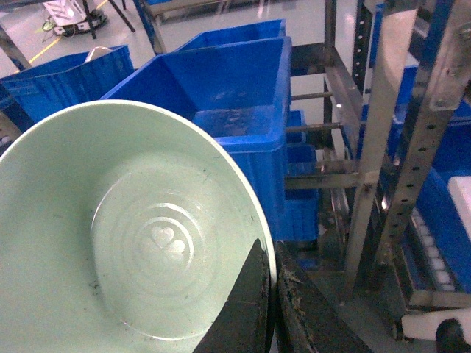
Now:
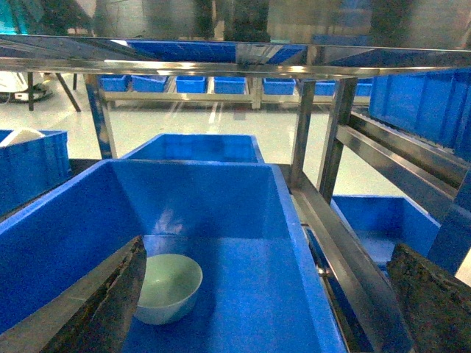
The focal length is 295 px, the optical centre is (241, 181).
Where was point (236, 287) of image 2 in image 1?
[261, 133]
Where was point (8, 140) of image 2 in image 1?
[89, 57]
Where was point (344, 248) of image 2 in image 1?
[356, 104]
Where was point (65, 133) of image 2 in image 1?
[126, 46]
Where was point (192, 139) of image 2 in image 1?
[229, 32]
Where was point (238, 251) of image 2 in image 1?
[265, 113]
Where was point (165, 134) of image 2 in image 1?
[206, 32]
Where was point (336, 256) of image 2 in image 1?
[349, 112]
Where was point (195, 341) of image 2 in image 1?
hidden
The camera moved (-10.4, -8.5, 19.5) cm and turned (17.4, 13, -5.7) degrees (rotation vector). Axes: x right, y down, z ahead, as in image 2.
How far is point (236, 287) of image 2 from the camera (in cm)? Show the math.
In image 1: (261, 133)
Lens distortion: small
With the camera's turn undone = (261, 133) rotated by (-17.4, -13, 5.7) degrees = (193, 222)
Disparity in y = 222 - 287 = -65 px
Pixels from centre = 222 - 181 = 41 px
Depth = (focal length × move down - pixels from centre × move ahead) / disparity = (295 × (-8.5) - 41 × 19.5) / (-65) = (-2507.5 - 799.5) / (-65) = -3307 / (-65) = 50.9 cm
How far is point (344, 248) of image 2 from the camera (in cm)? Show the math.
In image 1: (356, 104)
Lens distortion: small
With the camera's turn undone = (356, 104) rotated by (-17.4, -13, 5.7) degrees = (284, 205)
Disparity in x = 284 - 344 = -60 px
Pixels from centre = 284 - 241 = 43 px
Depth = (focal length × move right - pixels from centre × move ahead) / disparity = (295 × (-10.4) - 43 × 19.5) / (-60) = (-3068 - 838.5) / (-60) = -3906.5 / (-60) = 65.1 cm
